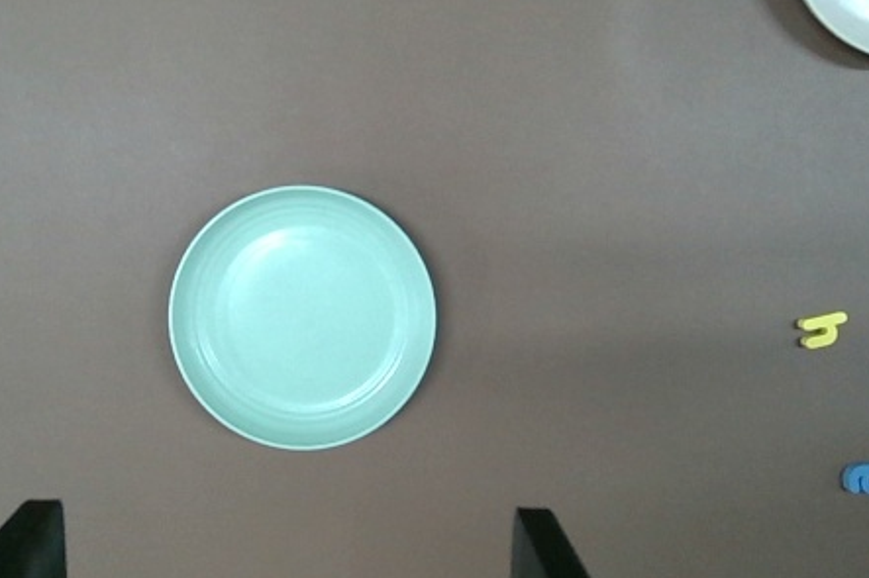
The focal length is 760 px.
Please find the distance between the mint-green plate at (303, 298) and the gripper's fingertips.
42.5 centimetres

